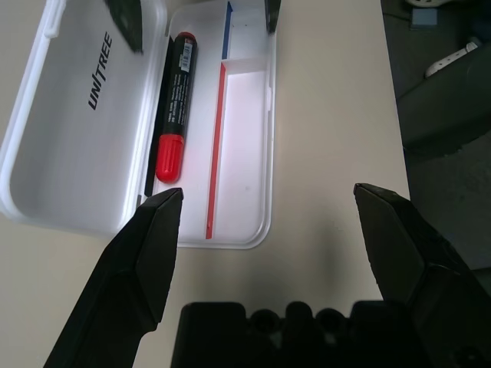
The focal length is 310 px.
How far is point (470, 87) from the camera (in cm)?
32.9
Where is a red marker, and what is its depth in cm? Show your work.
Location: (171, 142)
Endpoints: (166, 106), (189, 109)
Apparent span = √((189 − 166)² + (109 − 106)²) = 23 px
True span ≈ 1.6 cm
Depth = focal length × true span ÷ apparent span = 310 × 1.6 ÷ 23 = 21.6 cm
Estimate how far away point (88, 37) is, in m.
0.175
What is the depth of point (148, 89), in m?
0.228
